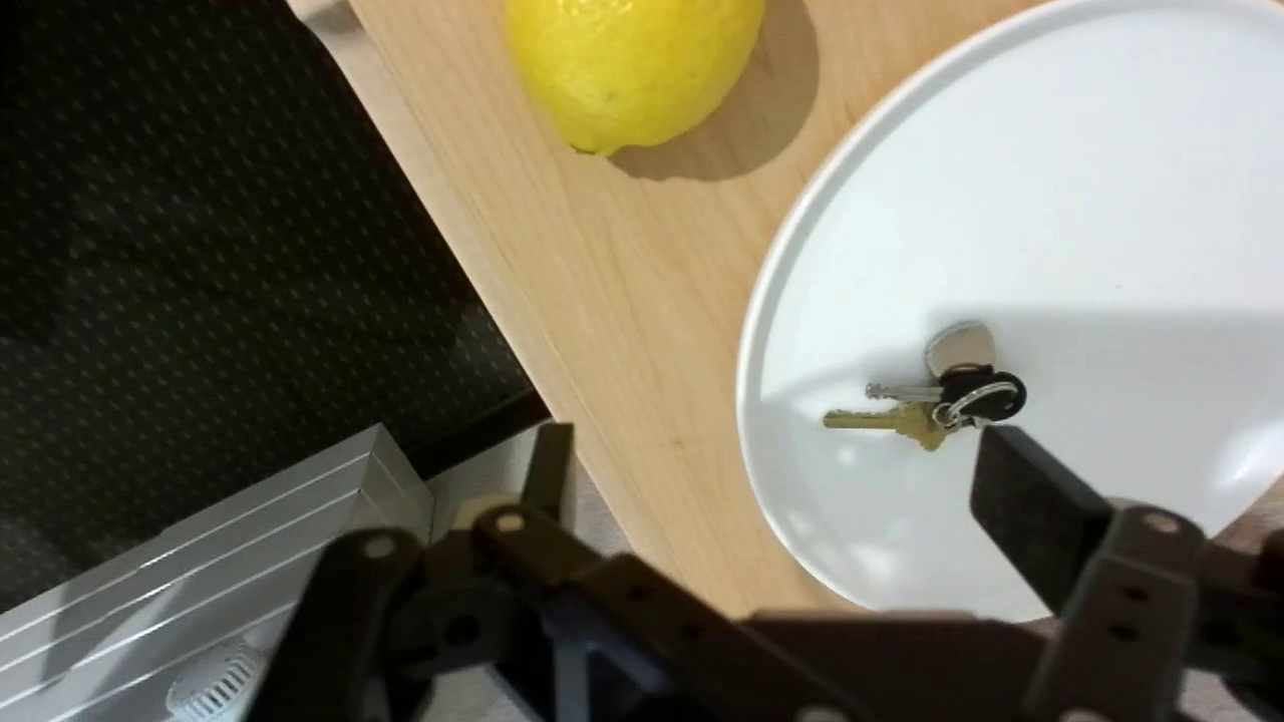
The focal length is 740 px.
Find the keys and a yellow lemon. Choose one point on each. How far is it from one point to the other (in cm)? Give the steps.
Keys: pixel (928, 393), depth: about 28.5 cm
Yellow lemon: pixel (638, 64), depth: about 18.7 cm
Difference in the image plane: about 14.2 cm
Depth difference = 28.5 - 18.7 = 9.8 cm
Straight-line distance = sqrt(difference in the image plane^2 + depth difference^2) = sqrt(14.2^2 + 9.8^2) = 17.3 cm
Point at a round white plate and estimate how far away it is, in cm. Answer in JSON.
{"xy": [1043, 240], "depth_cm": 28.0}
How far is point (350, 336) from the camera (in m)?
1.023
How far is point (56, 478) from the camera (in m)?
1.028
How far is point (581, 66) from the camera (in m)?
0.188
